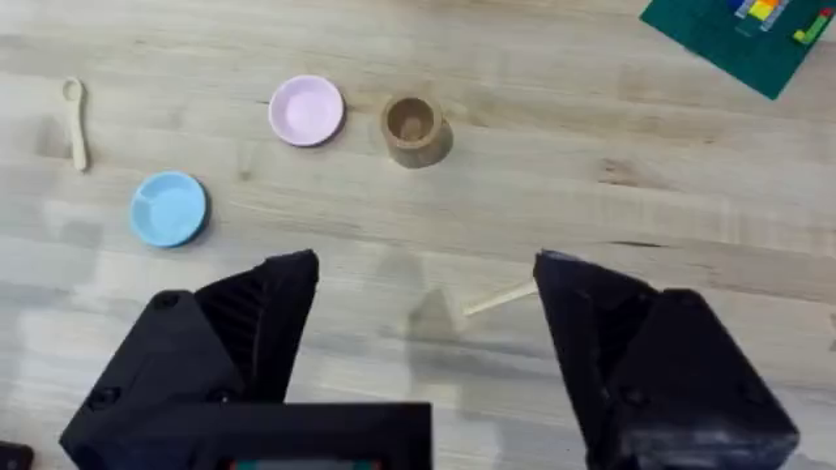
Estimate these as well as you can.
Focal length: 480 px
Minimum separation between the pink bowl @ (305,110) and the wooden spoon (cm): 20
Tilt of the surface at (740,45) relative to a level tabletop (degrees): 4
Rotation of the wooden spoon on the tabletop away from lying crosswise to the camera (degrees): 79
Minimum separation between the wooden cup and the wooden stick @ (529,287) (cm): 14
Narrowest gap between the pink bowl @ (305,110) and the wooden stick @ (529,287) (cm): 22
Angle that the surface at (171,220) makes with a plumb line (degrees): 87
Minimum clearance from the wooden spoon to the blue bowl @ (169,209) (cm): 7
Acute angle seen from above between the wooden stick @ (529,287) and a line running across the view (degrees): 19
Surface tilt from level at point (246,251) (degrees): 0
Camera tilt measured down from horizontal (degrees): 80
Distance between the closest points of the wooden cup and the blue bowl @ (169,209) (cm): 20
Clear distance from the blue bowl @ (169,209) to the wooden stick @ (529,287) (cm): 28
